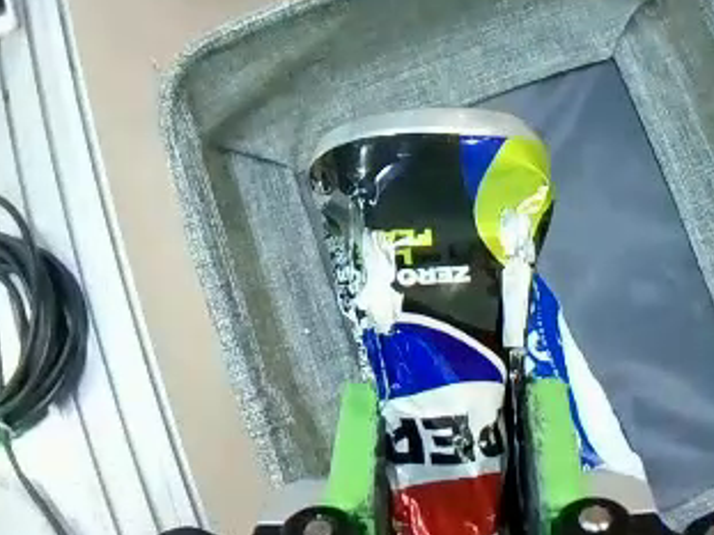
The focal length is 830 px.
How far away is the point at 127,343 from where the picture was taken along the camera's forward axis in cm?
54.4

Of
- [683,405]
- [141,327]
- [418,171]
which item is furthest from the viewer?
[141,327]

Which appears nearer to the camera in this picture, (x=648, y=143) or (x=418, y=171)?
(x=418, y=171)

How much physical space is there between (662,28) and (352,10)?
0.15 meters

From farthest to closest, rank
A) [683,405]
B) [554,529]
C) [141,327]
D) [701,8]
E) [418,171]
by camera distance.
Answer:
[141,327], [683,405], [701,8], [418,171], [554,529]

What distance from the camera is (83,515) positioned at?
1.744 feet

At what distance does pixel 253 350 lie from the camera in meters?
0.31

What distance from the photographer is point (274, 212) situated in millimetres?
378

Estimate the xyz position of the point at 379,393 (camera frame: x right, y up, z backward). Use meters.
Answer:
(0.004, -0.021, -0.138)

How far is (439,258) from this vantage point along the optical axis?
0.13m

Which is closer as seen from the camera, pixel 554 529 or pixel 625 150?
pixel 554 529

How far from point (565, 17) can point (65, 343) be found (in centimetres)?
37.8

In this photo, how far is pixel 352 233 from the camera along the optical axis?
13.6cm

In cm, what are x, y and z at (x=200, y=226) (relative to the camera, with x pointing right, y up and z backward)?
(-5.9, 1.5, -30.5)

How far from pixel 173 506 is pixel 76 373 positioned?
0.11 metres

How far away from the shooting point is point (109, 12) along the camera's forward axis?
41.9 centimetres

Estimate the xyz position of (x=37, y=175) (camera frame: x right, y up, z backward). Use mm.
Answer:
(-233, 63, -568)

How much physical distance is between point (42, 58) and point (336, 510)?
1.823ft

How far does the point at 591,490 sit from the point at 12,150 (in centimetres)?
55.6

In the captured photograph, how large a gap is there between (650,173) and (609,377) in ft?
0.31

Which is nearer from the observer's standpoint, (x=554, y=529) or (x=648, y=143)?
(x=554, y=529)

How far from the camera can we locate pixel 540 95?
0.37 meters

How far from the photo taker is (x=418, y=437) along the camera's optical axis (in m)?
0.14
